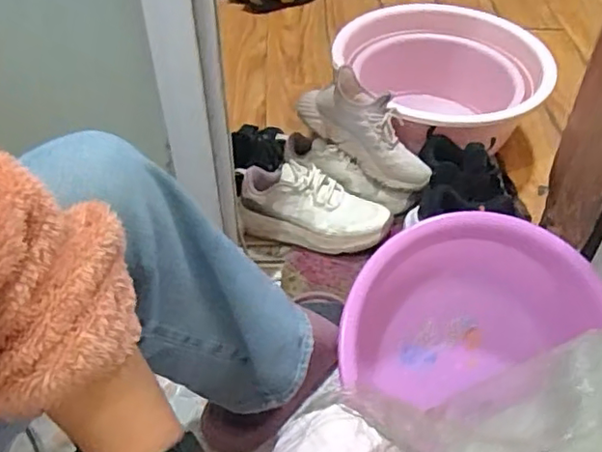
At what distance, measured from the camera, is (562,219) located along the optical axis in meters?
0.869

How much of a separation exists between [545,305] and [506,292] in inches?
2.02

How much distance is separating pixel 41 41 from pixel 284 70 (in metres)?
0.763

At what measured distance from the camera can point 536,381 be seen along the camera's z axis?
603mm

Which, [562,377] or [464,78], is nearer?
[562,377]

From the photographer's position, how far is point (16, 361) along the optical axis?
0.336 metres

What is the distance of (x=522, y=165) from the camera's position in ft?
3.793

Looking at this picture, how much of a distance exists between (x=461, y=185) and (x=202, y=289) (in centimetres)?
53.5

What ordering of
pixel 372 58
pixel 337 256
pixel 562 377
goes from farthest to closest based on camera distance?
pixel 372 58 → pixel 337 256 → pixel 562 377

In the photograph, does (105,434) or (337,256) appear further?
(337,256)

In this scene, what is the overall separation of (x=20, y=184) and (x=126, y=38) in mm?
358

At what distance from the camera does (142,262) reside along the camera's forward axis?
0.479m

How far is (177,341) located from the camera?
564mm

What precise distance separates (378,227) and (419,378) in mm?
247

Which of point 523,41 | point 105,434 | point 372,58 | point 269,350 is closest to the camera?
point 105,434

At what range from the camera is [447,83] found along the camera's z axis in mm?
1247

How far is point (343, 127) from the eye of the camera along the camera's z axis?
0.971m

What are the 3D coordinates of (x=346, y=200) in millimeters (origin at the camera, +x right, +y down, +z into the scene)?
(72, -40, 969)

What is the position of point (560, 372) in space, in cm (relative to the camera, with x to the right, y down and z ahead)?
(25.0, 14.1, 59.5)

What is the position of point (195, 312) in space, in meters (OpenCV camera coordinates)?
(-0.096, 0.078, 0.560)

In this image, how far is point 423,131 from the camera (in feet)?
3.330

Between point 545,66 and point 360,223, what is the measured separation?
46.1cm

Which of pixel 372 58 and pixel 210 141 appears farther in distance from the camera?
pixel 372 58
